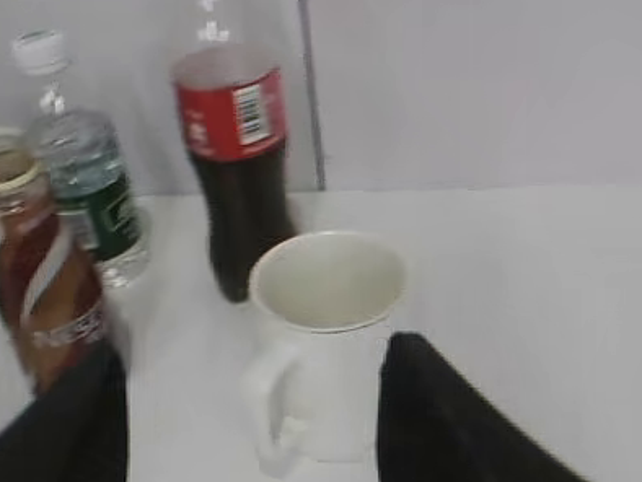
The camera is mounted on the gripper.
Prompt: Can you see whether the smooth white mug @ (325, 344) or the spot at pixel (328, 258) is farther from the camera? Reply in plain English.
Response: Between the smooth white mug @ (325, 344) and the spot at pixel (328, 258), the object deeper in the scene is the spot at pixel (328, 258).

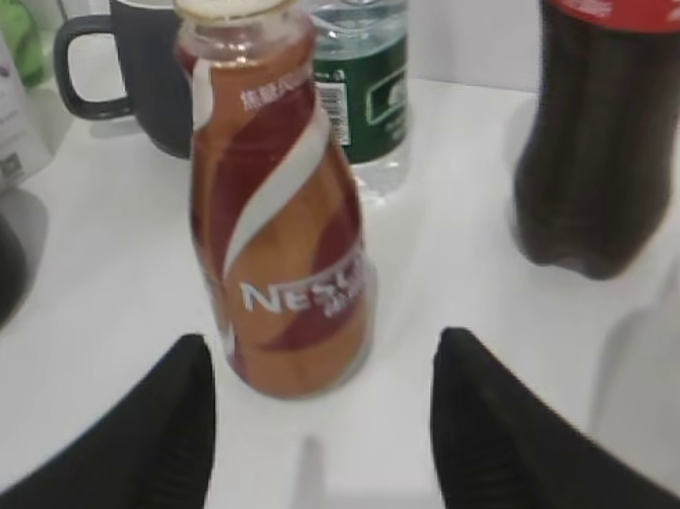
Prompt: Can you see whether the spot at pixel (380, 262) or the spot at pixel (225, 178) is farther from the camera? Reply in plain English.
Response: Between the spot at pixel (380, 262) and the spot at pixel (225, 178), the object deeper in the scene is the spot at pixel (380, 262).

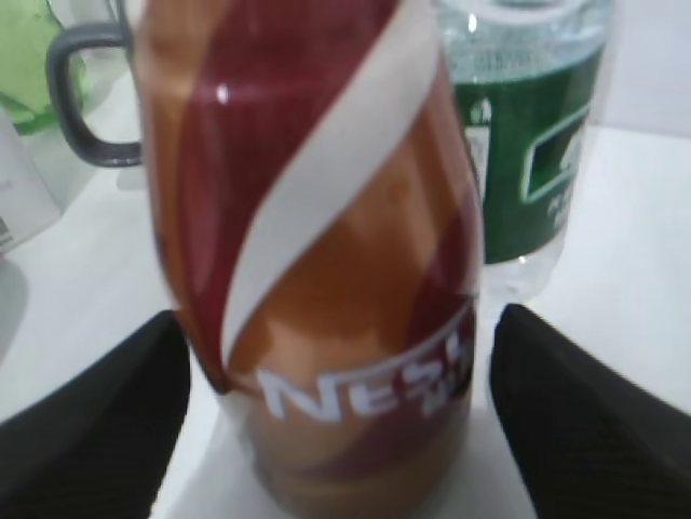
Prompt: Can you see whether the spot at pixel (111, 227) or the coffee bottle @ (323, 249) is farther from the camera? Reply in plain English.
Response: Between the spot at pixel (111, 227) and the coffee bottle @ (323, 249), the object deeper in the scene is the spot at pixel (111, 227).

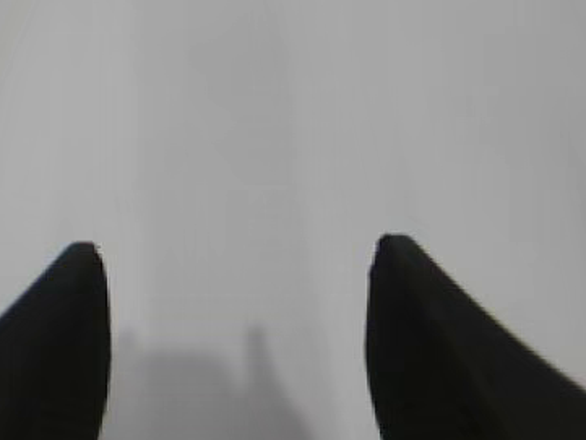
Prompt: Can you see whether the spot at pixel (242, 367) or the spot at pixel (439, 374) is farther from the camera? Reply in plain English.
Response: Between the spot at pixel (242, 367) and the spot at pixel (439, 374), the object deeper in the scene is the spot at pixel (242, 367).

